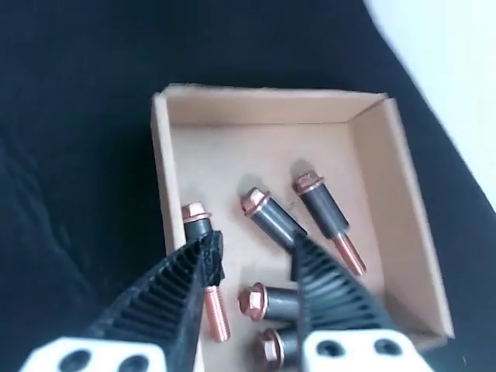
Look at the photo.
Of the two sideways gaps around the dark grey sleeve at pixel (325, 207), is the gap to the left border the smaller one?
no
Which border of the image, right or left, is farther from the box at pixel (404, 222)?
left
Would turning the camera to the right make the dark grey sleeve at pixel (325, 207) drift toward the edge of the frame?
no
